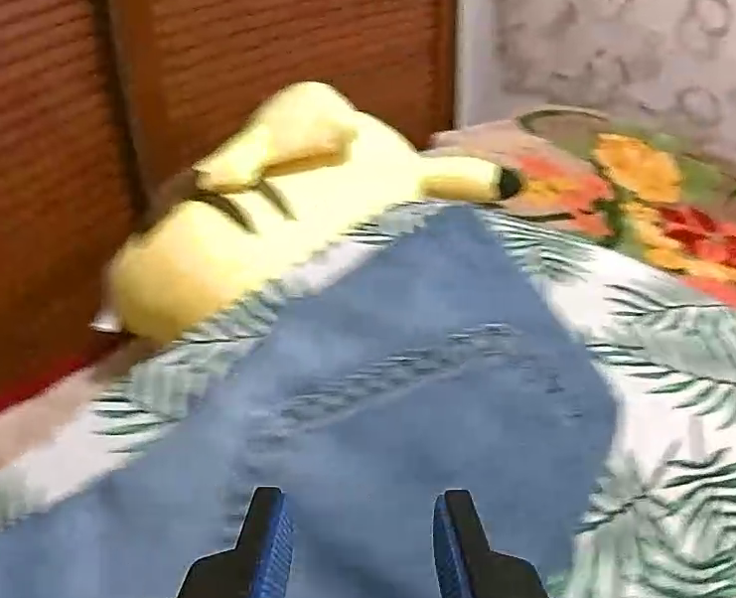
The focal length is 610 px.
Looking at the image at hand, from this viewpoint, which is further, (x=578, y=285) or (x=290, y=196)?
(x=290, y=196)

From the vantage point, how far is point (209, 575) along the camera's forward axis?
90mm

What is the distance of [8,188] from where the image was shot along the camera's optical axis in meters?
0.644

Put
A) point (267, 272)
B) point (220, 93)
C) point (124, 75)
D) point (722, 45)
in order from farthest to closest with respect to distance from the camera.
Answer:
point (722, 45) > point (220, 93) > point (124, 75) > point (267, 272)

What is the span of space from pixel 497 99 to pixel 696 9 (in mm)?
845

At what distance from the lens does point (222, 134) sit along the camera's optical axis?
0.837 metres

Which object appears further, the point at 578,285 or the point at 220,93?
the point at 220,93

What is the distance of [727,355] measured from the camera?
1.064 feet

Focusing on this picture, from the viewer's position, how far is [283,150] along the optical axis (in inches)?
25.05

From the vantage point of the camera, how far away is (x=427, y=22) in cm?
111.8

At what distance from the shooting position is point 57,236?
2.372 ft

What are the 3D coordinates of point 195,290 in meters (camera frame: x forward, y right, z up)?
(0.554, -0.159, 0.009)

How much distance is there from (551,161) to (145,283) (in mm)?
811

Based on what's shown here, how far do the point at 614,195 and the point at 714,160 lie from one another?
0.361m

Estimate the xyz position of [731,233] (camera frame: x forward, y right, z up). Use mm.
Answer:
(968, 651, 130)

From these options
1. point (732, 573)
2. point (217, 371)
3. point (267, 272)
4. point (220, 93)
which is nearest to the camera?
point (732, 573)

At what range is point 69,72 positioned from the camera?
653 millimetres

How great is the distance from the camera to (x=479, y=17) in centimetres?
198.8

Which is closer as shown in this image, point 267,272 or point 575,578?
point 575,578

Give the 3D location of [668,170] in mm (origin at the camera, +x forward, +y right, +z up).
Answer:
(1136, 611, 272)

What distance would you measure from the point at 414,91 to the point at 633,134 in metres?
0.498

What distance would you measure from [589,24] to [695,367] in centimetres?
185.5

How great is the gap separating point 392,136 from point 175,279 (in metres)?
0.323
